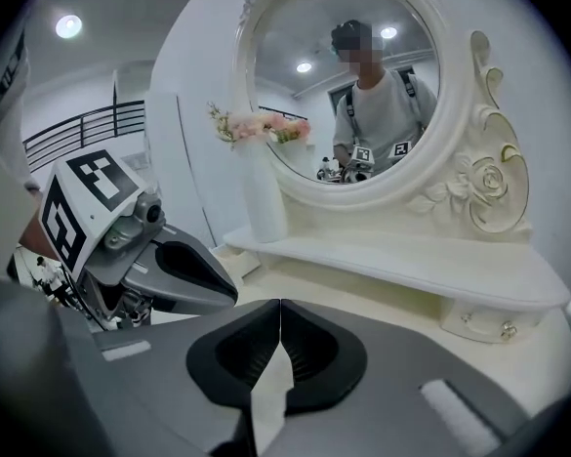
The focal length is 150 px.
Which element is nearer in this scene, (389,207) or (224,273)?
(224,273)

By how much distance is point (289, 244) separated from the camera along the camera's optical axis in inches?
12.12

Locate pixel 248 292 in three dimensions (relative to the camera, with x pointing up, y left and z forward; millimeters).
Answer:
(-151, 87, 326)

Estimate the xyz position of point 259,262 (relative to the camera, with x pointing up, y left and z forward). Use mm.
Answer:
(-95, 74, 403)

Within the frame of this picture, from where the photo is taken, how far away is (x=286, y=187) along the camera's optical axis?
0.35 meters

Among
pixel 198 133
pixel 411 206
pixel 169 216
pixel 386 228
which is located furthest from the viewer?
pixel 169 216

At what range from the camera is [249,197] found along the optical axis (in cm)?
32.7

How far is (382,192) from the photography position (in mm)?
222

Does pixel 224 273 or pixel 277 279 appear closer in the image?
pixel 224 273

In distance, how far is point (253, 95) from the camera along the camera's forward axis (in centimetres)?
35.3

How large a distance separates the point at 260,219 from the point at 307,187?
12.8 cm

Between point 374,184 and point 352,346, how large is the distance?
0.25 m

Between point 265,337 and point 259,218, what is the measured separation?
0.27 m

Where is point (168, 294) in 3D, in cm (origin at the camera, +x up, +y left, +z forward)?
(-5.2, 9.2, 9.2)

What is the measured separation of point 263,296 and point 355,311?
0.19 m

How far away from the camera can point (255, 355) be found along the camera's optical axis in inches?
2.71

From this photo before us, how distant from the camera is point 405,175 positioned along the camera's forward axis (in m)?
0.19

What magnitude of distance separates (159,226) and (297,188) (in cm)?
27.7

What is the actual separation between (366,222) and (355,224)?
23 millimetres

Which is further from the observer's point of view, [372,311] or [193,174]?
[193,174]

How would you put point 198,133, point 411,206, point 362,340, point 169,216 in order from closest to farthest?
1. point 362,340
2. point 411,206
3. point 198,133
4. point 169,216

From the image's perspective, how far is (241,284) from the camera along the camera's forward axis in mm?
352

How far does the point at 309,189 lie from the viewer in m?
0.32
